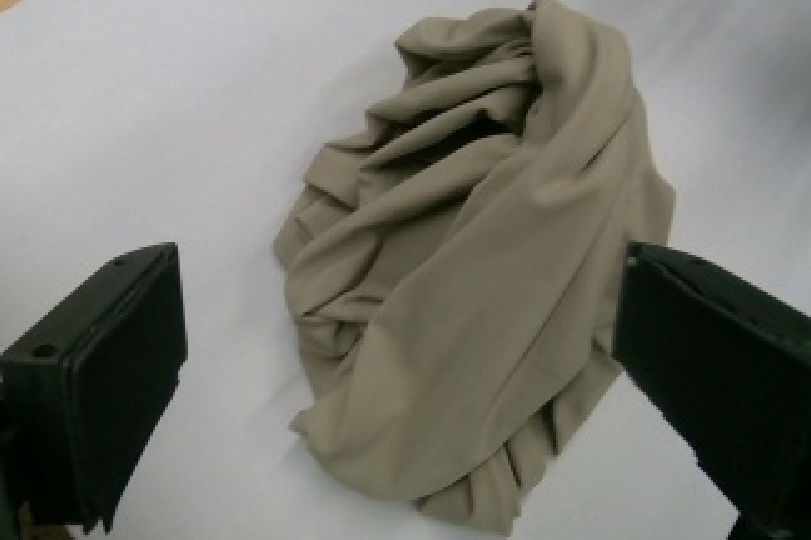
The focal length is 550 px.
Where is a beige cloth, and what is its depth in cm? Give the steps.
Location: (471, 211)
Endpoints: (365, 490), (577, 12)
Size in the image = √((577 − 365)² + (490 − 12)²) = 523 px
Physical size ≈ 19.6 cm
Distance from the camera = focal length × physical size ÷ size in the image = 550 × 19.6 ÷ 523 = 20.6 cm
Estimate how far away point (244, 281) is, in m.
0.282
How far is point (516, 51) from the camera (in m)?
0.214
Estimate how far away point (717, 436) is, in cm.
7.3
